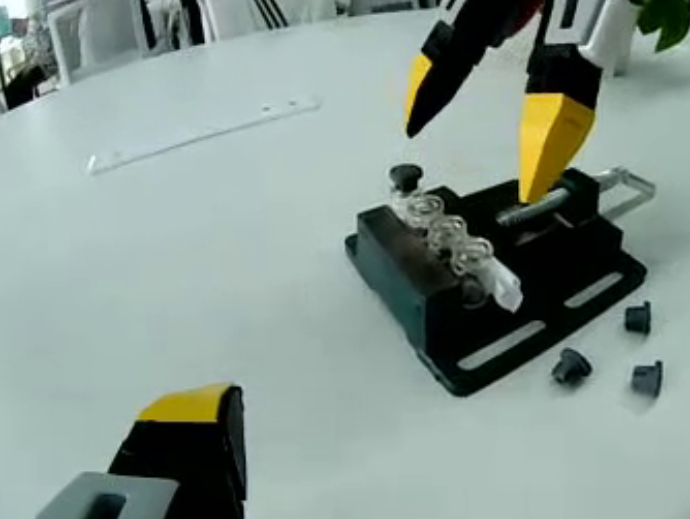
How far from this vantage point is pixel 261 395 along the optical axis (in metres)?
0.219

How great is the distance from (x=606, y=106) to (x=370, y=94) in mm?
310

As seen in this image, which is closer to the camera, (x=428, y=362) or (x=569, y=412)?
(x=569, y=412)

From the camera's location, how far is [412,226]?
23.7 centimetres

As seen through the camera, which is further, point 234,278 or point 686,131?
point 686,131

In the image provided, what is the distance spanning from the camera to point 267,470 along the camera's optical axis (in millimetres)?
186

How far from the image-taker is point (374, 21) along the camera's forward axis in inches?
37.93

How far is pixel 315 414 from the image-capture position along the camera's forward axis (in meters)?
0.207

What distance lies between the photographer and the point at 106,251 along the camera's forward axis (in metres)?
0.335

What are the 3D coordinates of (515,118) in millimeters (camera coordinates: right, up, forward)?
(185, 157, 442)

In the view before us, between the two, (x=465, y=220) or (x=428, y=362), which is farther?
(x=465, y=220)

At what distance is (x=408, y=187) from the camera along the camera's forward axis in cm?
24.4

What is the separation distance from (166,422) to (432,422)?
136mm

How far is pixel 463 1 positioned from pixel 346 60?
524mm

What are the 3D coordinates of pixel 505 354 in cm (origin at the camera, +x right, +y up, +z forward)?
(7.9, -5.0, 21.0)

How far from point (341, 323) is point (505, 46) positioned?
2.268ft

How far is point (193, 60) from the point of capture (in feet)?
2.719

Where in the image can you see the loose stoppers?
(571,369)
